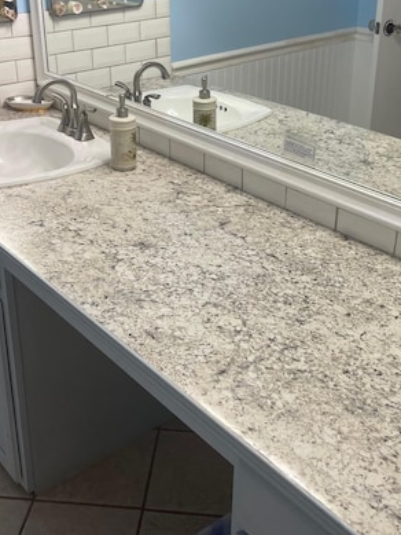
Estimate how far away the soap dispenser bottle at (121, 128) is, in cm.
181.9
